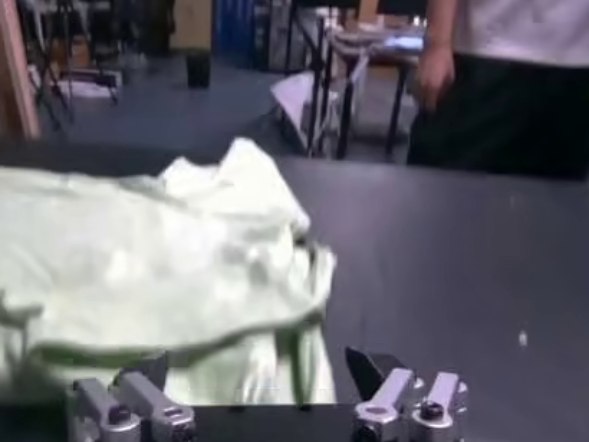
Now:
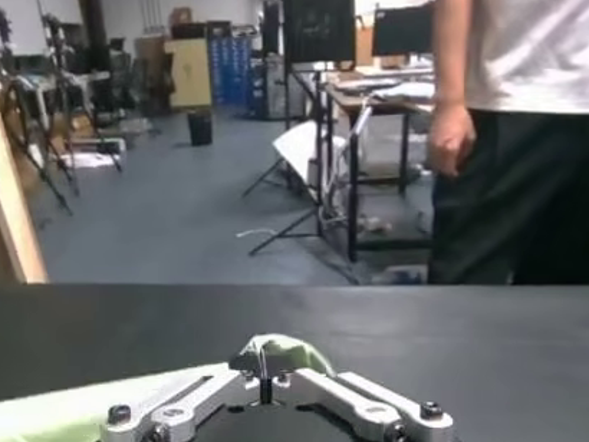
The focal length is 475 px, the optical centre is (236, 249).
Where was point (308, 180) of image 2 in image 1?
[301, 124]
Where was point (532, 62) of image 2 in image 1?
[512, 13]
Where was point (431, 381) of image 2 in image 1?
[384, 211]
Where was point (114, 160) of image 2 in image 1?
[110, 92]
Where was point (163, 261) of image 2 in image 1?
hidden
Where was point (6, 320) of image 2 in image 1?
[58, 159]
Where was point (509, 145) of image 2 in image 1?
[482, 88]
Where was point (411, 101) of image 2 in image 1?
[406, 53]
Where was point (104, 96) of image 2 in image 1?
[102, 28]
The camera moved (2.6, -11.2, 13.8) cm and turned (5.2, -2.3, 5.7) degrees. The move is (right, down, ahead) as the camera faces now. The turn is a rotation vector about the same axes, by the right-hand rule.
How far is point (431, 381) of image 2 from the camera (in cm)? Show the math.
In image 1: (384, 211)
Lens distortion: small
Corrected for the turn = (384, 211) rotated by (-5.2, 2.3, -5.7) degrees = (402, 238)
Shift in y = 238 - 381 = -143 px
Pixels from centre = 238 - 249 = -11 px
Depth = (focal length · move down - pixels from centre · move ahead) / shift = (475 · (-11.2) - (-11) · 13.8) / (-143) = (-5320 - (-151.8)) / (-143) = -5168.2 / (-143) = 36.1 cm
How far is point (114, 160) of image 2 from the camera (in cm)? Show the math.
In image 1: (110, 92)
Lens distortion: small
Corrected for the turn = (110, 92) rotated by (-5.2, 2.3, -5.7) degrees = (121, 152)
Shift in y = 152 - 160 = -8 px, too small to triangulate
Depth by eye ≈ 452.3 cm
